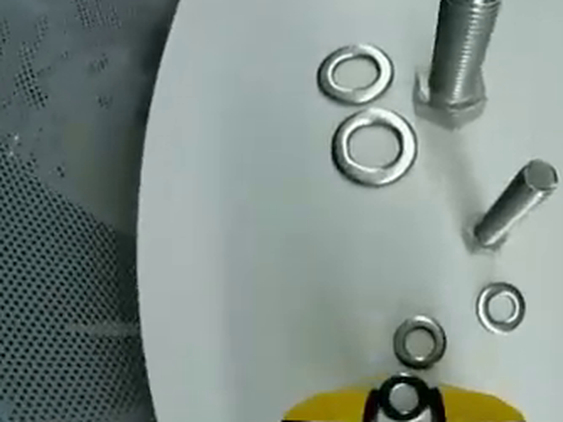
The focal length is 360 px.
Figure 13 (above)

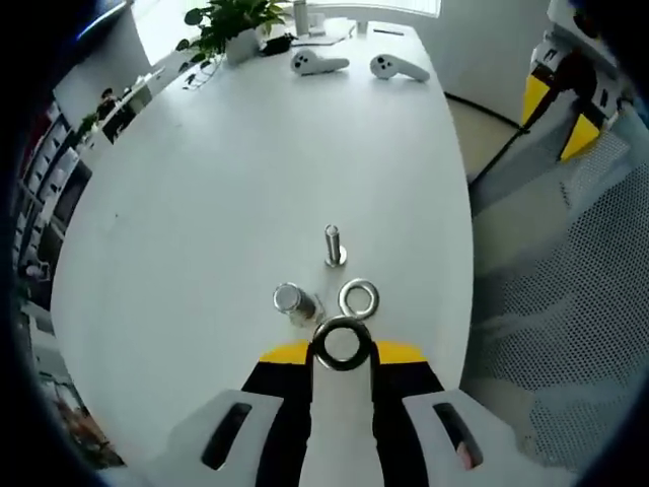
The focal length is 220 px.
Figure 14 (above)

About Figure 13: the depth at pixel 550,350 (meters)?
0.100 m

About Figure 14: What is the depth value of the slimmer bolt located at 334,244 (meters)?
0.158 m

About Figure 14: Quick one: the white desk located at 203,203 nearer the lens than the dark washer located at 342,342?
No

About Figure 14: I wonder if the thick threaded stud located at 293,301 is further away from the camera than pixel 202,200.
No

